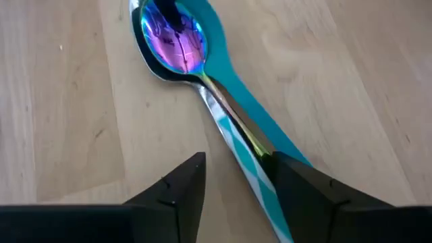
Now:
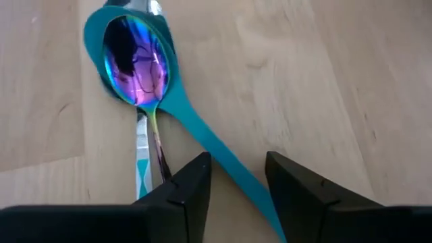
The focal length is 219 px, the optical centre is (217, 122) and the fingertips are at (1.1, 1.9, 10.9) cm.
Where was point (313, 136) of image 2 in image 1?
[350, 144]
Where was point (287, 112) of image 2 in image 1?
[322, 122]
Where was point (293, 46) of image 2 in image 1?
[319, 56]
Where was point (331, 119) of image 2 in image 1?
[364, 127]
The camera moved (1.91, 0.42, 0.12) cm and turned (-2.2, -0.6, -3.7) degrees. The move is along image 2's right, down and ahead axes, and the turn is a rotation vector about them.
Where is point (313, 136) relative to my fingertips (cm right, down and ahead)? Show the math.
In image 1: (350, 144)
Lens distortion: small
Without the rotation = (350, 144) rotated by (2.2, 0.6, 3.7) degrees = (351, 144)
Parallax in x = 351 - 313 = 38 px
Pixels from centre = 351 - 217 = 134 px
Depth = (focal length * move right - pixels from centre * move ahead) / parallax = (219 * 1.91 - 134 * 0.12) / 38 = (418.29 - 16.08) / 38 = 402.21 / 38 = 10.6 cm
Right of the camera = (x - centre x) * depth / focal length = (313 - 217) * 10.6 / 219 = 4.6 cm
Down from the camera = (y - centre y) * depth / focal length = (136 - 122) * 10.6 / 219 = 0.7 cm
Offset = (right, down, depth) - fingertips = (4.6, 0.7, 10.6) - (1.1, 1.9, 10.9) = (3.5, -1.2, -0.3) cm
Would closing now pinch that exact spot? maybe
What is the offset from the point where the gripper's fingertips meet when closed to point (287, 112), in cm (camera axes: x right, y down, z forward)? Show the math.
In image 1: (322, 122)
Lens distortion: small
Without the rotation = (322, 122) rotated by (2.2, 0.6, 3.7) degrees = (325, 120)
Parallax in x = 325 - 287 = 38 px
Pixels from centre = 325 - 217 = 108 px
Depth = (focal length * move right - pixels from centre * move ahead) / parallax = (219 * 1.91 - 108 * 0.12) / 38 = (418.29 - 12.96) / 38 = 405.33 / 38 = 10.7 cm
Right of the camera = (x - centre x) * depth / focal length = (287 - 217) * 10.7 / 219 = 3.4 cm
Down from the camera = (y - centre y) * depth / focal length = (112 - 122) * 10.7 / 219 = -0.5 cm
Offset = (right, down, depth) - fingertips = (3.4, -0.5, 10.7) - (1.1, 1.9, 10.9) = (2.3, -2.4, -0.2) cm
Would closing now pinch that exact spot? no
